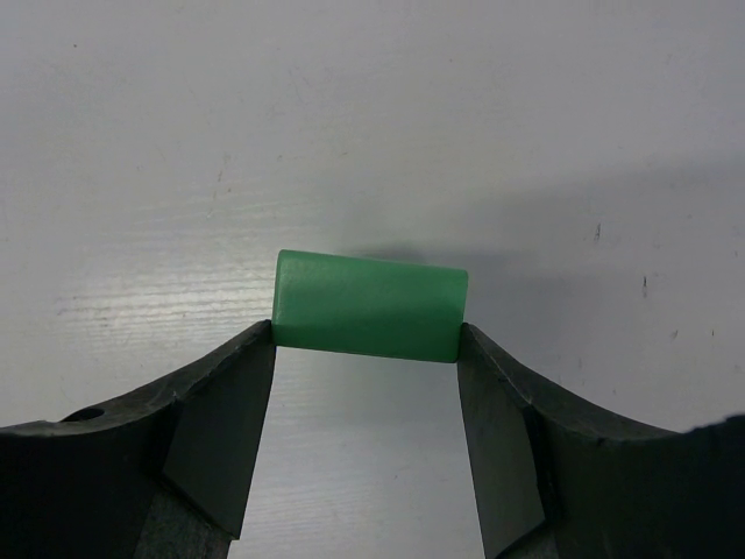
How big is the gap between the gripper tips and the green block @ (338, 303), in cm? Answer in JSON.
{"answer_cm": 1.6}

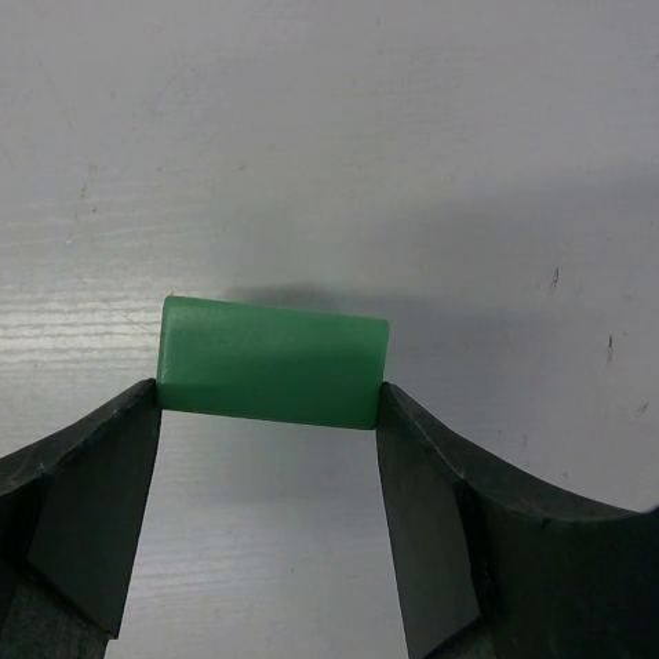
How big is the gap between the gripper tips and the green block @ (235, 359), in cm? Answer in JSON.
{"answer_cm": 1.4}

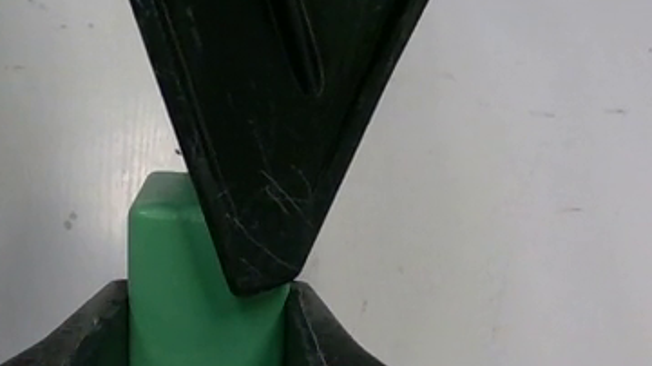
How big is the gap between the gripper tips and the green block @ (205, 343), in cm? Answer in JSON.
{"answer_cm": 1.6}

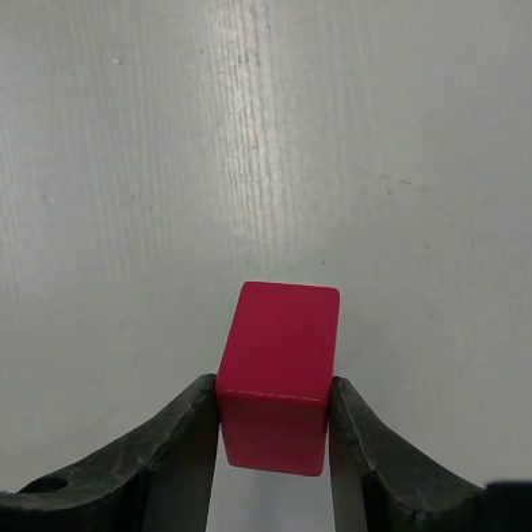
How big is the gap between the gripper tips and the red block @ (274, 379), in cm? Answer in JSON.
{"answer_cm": 1.3}

